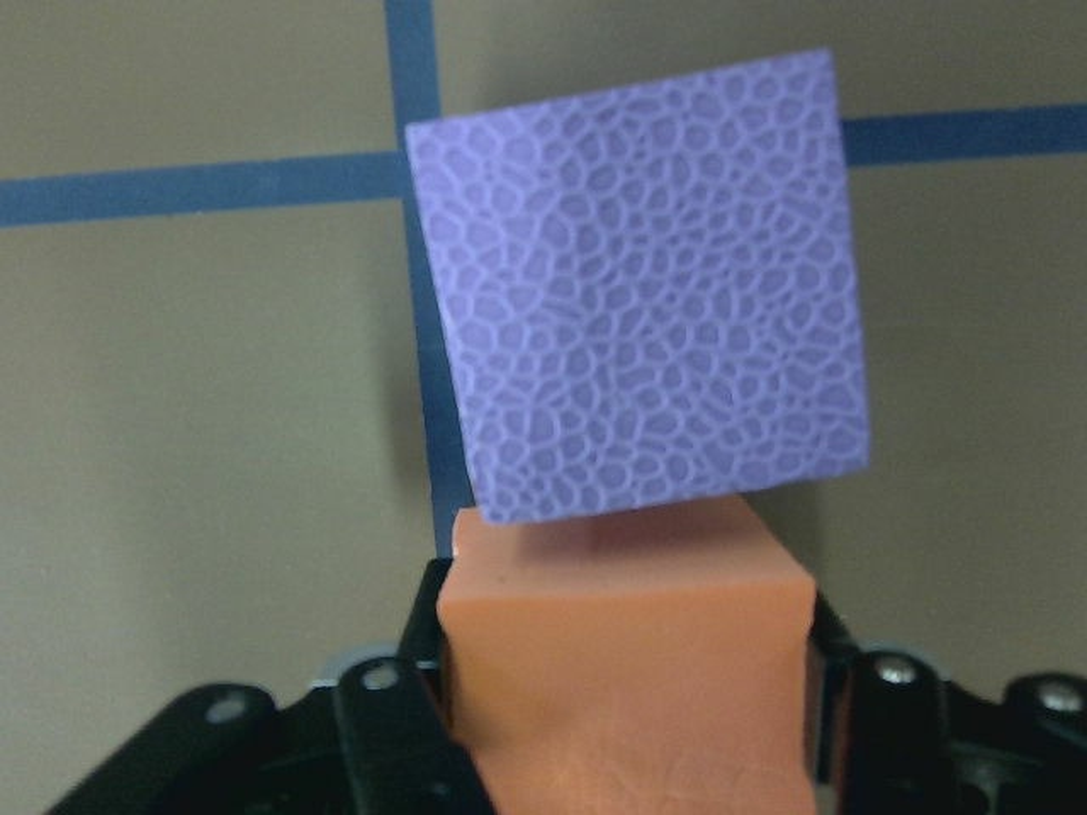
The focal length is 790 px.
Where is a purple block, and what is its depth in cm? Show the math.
Pixel: (639, 245)
Edge pixels: (616, 88), (690, 497)
Apparent span = √((690 - 616)² + (497 - 88)²) = 416 px
Physical span ≈ 5.9 cm
Distance from the camera = focal length · physical span / apparent span = 790 · 5.9 / 416 = 11.2 cm
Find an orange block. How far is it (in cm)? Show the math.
Pixel: (629, 644)
Edge pixels: (450, 656), (804, 656)
Apparent span = 804 - 450 = 354 px
Physical span ≈ 5.6 cm
Distance from the camera = focal length · physical span / apparent span = 790 · 5.6 / 354 = 12.5 cm
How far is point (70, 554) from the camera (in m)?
0.190
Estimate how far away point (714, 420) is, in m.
0.116
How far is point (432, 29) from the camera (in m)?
0.165
